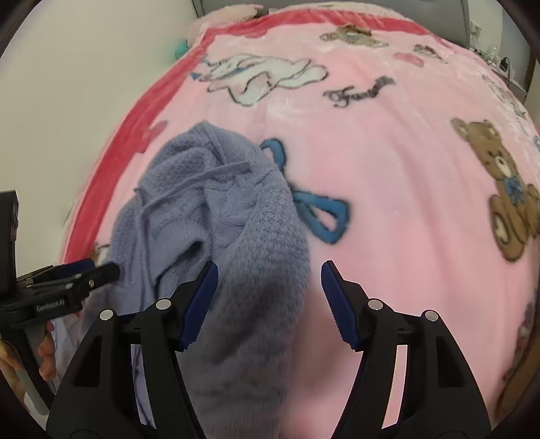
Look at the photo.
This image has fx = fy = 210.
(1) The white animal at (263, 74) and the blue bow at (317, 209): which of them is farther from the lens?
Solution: The white animal.
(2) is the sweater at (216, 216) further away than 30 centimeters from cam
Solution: No.
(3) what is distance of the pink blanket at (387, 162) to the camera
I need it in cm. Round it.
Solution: Approximately 19 centimeters.
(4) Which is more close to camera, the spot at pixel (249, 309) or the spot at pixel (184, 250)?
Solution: The spot at pixel (249, 309).
